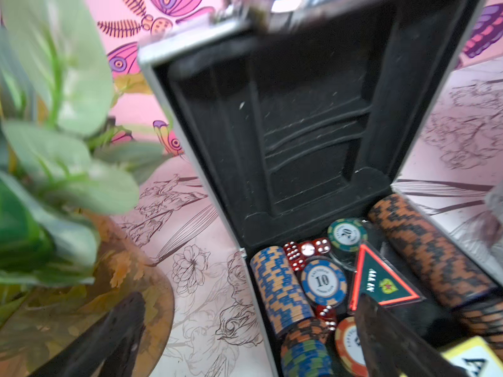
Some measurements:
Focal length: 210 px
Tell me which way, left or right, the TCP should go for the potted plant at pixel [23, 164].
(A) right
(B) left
B

